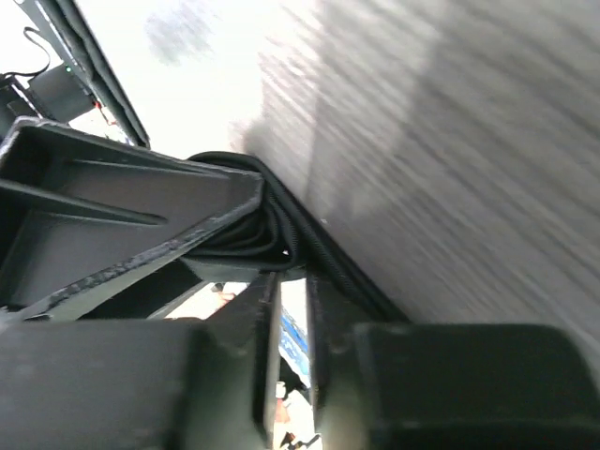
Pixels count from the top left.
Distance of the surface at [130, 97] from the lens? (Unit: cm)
approximately 29.8 centimeters
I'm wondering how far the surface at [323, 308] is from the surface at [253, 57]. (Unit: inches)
approximately 2.5 inches
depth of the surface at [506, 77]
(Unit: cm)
approximately 4.3 centimeters
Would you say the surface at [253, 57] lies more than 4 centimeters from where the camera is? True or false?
true
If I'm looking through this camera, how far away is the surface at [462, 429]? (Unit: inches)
approximately 1.2 inches
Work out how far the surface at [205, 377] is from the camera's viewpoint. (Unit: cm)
approximately 4.3 centimeters
